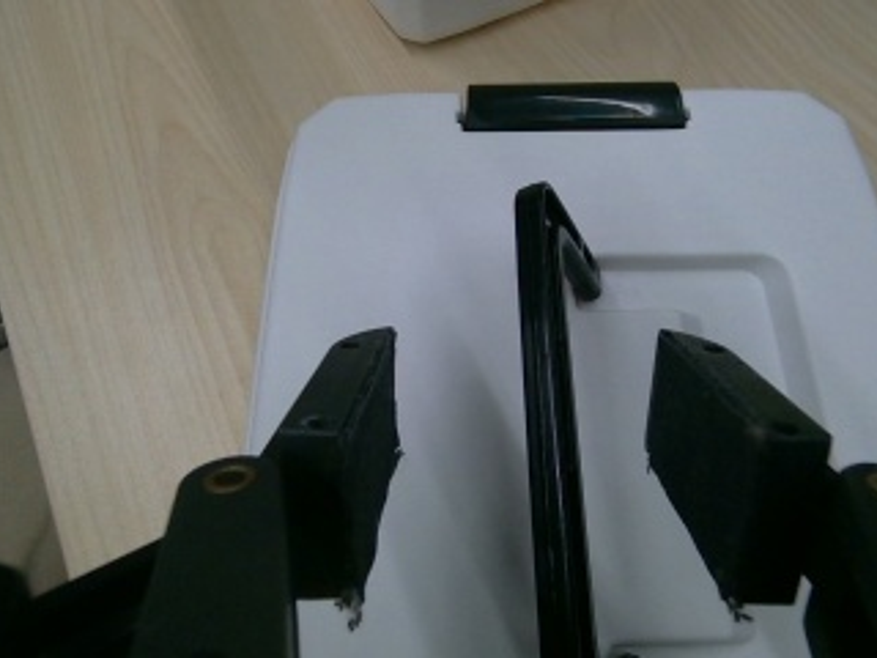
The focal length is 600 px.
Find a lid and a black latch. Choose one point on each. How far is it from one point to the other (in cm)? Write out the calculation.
Lid: pixel (434, 206), depth ≈ 17.2 cm
Black latch: pixel (571, 108), depth ≈ 17.9 cm
Difference in the image plane ≈ 5.1 cm
Depth difference = 17.9 - 17.2 = 0.7 cm
Distance = √(difference in the image plane² + depth difference²) = √(5.1² + 0.7²) = 5.1 cm
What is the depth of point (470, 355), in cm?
15.7
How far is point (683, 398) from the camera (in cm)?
8.9
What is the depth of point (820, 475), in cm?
7.0
